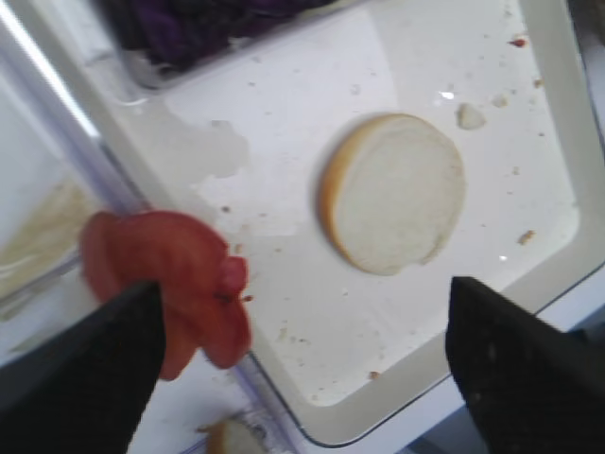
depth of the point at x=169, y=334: 0.22 metres
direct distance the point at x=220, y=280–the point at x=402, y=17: 0.17 metres
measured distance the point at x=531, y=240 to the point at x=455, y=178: 0.08 metres
